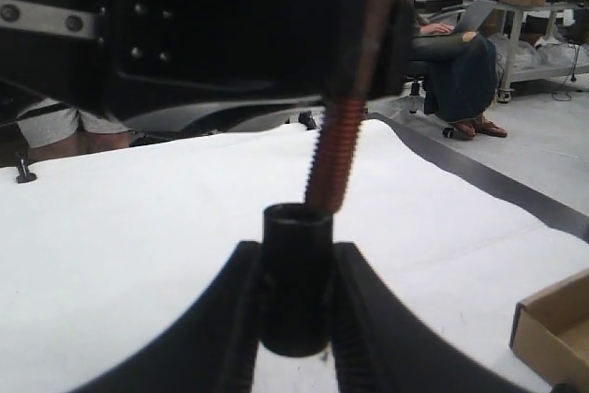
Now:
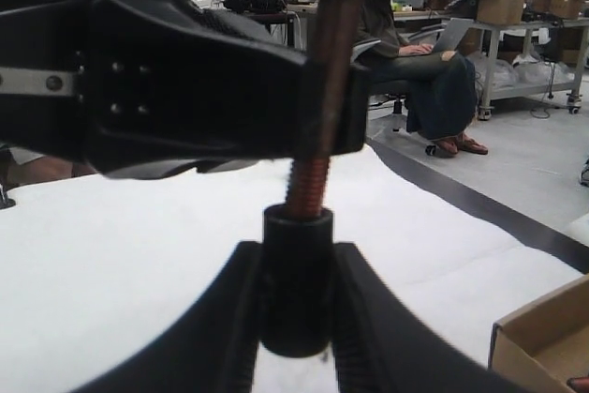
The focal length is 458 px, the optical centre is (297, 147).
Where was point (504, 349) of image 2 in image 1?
[527, 328]
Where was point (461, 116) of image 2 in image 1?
[480, 98]
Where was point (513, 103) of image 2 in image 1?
[534, 86]
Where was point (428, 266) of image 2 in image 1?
[448, 246]
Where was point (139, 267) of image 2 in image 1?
[159, 240]
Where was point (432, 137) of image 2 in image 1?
[450, 119]
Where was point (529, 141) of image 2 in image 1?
[550, 125]
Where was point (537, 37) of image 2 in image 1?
[561, 19]
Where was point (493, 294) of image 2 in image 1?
[516, 274]
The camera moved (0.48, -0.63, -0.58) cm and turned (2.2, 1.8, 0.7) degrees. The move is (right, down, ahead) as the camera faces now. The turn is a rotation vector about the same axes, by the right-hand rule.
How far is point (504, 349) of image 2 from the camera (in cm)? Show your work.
Match in image 1: (527, 328)
Lens distortion: small
Corrected for the turn = (527, 328) rotated by (-2.2, -1.8, -0.7) degrees = (515, 343)
Shift in x = 515 − 504 = 11 px
Pixels from centre = 515 − 297 = 218 px
Depth = (focal length × move right − pixels from centre × move ahead) ÷ shift = (458 × 0.48 − 218 × (-0.58)) ÷ 11 = (219.84 − (-126.44)) ÷ 11 = 346.28 ÷ 11 = 31.5 cm
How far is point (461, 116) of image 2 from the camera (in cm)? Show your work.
Match in image 1: (480, 98)
Lens distortion: small
Corrected for the turn = (480, 98) rotated by (-2.2, -1.8, -0.7) degrees = (462, 114)
Shift in y = 114 − 116 = -2 px, too small to triangulate
Depth ≈ 265.4 cm
